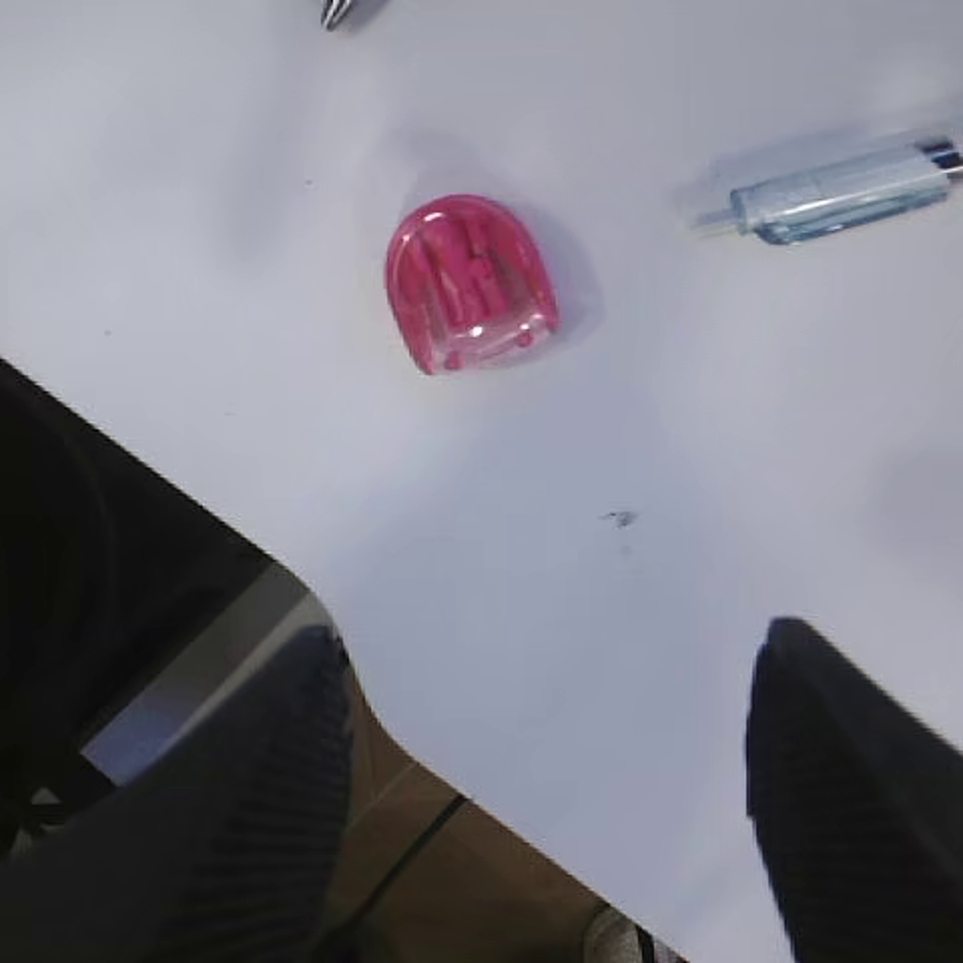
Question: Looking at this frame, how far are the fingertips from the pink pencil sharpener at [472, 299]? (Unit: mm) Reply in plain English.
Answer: 124 mm, roughly.

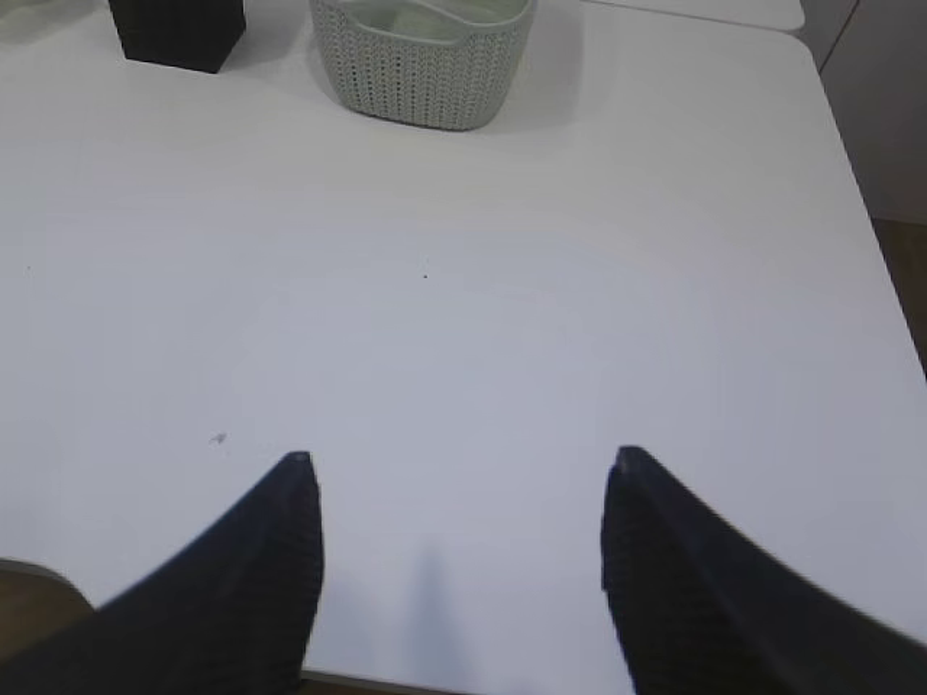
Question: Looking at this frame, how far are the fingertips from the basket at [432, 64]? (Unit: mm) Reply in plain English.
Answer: 398 mm, roughly.

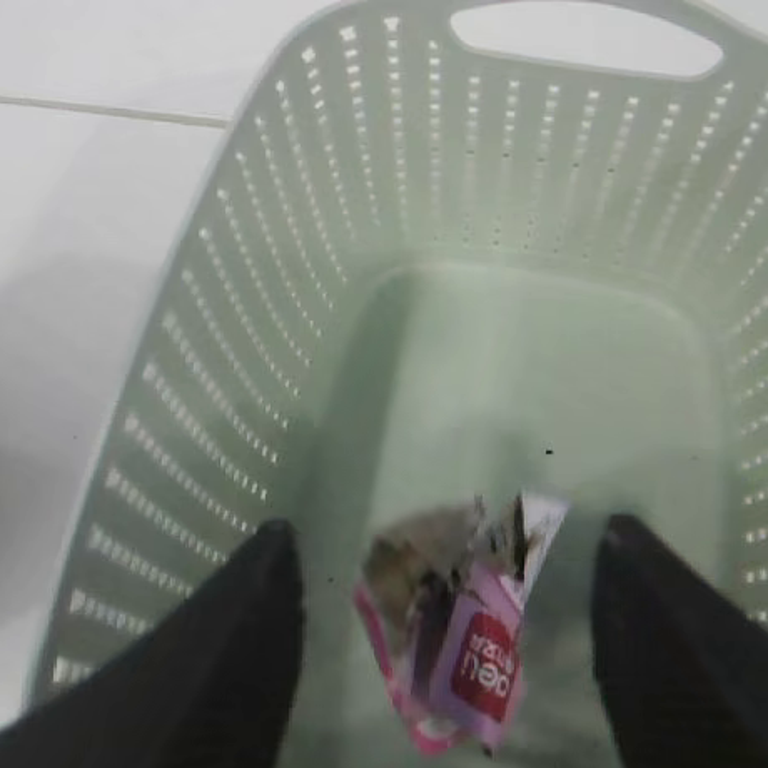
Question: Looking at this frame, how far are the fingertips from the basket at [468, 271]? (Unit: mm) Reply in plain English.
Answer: 161 mm, roughly.

